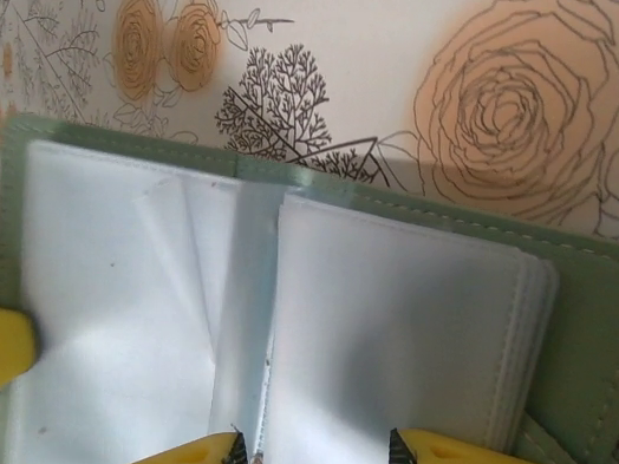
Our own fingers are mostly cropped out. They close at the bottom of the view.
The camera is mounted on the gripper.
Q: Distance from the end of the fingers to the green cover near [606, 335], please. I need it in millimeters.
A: Right now, the green cover near [606, 335] is 56 mm from the gripper tips.
